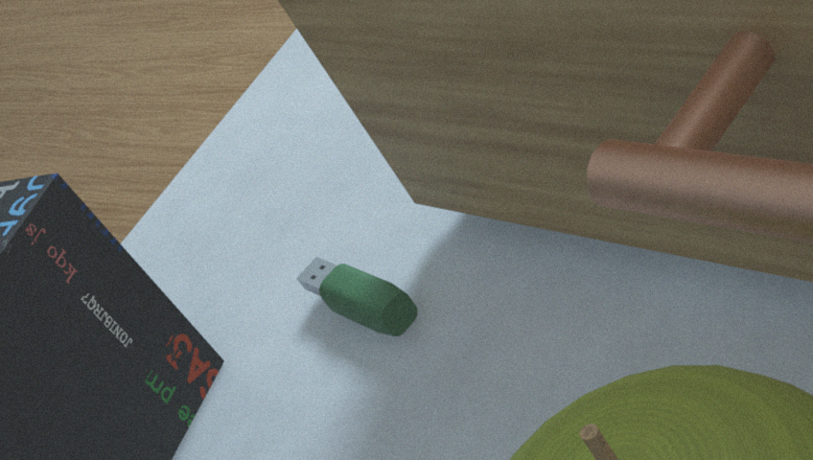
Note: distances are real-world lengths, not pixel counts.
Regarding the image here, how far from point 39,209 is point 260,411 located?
7.4 cm

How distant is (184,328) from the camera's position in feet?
1.08

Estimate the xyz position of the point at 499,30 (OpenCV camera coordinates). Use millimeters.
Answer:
(18, -39, 248)

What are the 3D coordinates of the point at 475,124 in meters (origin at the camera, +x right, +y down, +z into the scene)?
(0.015, -0.023, 0.281)

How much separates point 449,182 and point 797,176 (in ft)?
0.47

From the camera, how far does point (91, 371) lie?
0.996 feet

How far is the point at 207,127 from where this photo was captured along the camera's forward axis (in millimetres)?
2267

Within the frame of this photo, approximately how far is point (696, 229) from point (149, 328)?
0.14 m

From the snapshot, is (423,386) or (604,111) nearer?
(604,111)

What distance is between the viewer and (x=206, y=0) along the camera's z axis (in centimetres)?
267.3

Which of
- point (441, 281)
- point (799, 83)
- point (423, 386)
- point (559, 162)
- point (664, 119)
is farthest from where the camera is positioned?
point (441, 281)

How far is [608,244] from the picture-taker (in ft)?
0.99

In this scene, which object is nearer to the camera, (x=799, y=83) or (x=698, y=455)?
(x=698, y=455)

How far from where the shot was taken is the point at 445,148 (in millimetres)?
298

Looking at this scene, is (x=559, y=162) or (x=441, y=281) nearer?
(x=559, y=162)

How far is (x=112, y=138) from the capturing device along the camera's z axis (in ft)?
7.96

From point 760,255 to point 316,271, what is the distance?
123 mm

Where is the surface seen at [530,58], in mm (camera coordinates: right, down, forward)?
(24, -33, 249)

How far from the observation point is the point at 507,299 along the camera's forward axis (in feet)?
1.00

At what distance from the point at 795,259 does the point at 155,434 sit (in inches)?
6.35

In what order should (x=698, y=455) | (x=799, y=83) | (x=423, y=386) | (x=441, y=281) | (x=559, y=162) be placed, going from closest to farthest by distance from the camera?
(x=698, y=455)
(x=799, y=83)
(x=559, y=162)
(x=423, y=386)
(x=441, y=281)

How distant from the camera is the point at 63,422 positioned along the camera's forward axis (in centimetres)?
29.6

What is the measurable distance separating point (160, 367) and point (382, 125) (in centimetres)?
8.3
